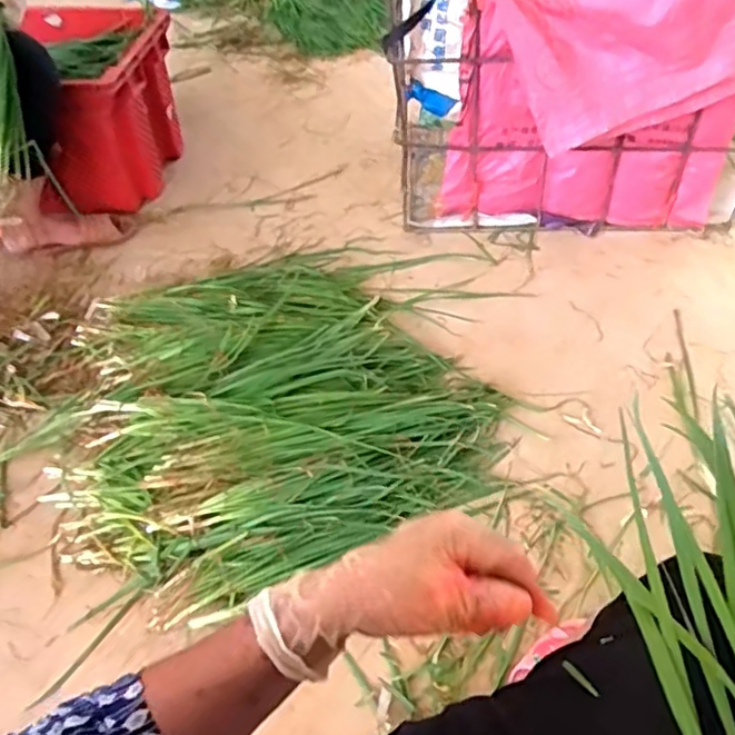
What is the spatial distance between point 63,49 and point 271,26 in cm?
95.2

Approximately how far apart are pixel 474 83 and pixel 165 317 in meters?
0.74

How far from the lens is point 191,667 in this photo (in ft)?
1.29

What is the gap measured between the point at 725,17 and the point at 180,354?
1112 millimetres

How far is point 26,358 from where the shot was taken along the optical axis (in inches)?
51.94

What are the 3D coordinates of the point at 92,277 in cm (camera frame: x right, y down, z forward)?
(-58.6, -19.1, 149.4)

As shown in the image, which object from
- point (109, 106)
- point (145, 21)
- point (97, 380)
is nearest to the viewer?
point (97, 380)

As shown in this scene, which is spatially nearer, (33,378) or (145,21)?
(33,378)

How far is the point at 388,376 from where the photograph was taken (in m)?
1.15

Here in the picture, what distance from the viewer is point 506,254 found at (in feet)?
4.70

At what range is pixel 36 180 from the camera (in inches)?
54.55

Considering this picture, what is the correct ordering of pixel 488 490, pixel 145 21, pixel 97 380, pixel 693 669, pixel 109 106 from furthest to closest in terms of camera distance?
1. pixel 145 21
2. pixel 109 106
3. pixel 97 380
4. pixel 488 490
5. pixel 693 669

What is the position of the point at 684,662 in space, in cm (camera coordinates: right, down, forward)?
(18.4, 17.2, 35.5)

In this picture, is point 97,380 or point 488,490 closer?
point 488,490

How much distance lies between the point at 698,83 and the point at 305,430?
3.127 feet

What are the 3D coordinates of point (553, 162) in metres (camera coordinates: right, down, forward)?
(0.393, -0.427, 1.355)

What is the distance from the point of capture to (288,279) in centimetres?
135.4

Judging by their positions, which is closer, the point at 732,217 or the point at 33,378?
the point at 33,378

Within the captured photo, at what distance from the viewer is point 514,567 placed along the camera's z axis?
15.44 inches

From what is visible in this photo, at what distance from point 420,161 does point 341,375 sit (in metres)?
0.77

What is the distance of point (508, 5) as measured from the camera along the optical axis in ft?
3.76

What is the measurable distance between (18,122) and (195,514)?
77.3 centimetres

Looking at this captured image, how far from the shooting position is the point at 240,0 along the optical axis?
239.7cm
